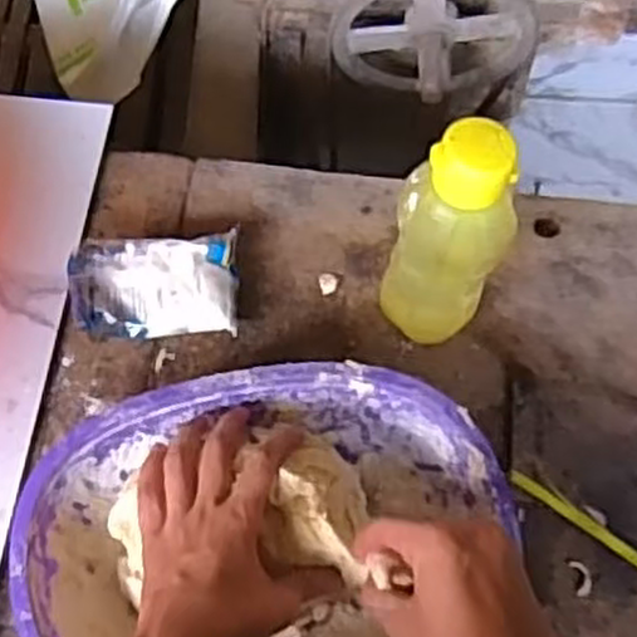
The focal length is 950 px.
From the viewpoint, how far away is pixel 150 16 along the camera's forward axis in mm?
1071

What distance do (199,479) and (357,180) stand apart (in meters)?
0.298

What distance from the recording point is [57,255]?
72.7 cm

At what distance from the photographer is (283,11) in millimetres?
1061

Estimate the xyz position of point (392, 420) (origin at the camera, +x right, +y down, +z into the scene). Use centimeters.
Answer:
(4.7, 6.8, 66.3)

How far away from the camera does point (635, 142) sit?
1.793m

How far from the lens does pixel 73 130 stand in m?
0.766

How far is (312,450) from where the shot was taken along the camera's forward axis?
0.612 metres

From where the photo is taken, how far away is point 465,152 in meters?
0.534

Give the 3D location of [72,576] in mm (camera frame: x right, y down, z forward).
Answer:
(-164, 172, 620)

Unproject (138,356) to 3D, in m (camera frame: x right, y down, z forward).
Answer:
(-0.137, 0.029, 0.710)

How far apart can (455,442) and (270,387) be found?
0.123 metres

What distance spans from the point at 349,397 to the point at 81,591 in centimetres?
22.2

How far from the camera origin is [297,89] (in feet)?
3.816

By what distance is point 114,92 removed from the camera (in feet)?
3.569

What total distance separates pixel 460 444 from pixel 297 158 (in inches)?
26.66

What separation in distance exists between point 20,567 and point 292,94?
2.456ft

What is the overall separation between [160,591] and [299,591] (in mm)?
89
